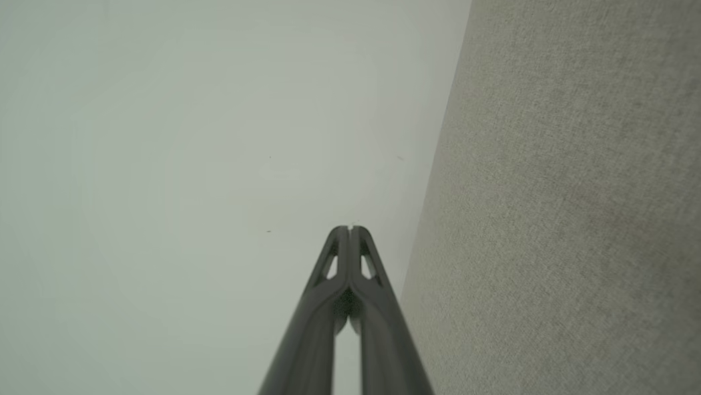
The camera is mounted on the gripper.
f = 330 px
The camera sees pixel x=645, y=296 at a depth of 123 mm.
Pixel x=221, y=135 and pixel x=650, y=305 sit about 625 mm from each other.
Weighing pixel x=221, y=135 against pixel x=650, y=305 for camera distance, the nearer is pixel x=650, y=305.
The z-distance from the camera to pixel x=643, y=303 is 124 mm.
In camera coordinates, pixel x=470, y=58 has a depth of 319 mm.
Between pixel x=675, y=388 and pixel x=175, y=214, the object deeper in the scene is pixel x=175, y=214.
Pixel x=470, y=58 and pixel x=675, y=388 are 293 mm apart.
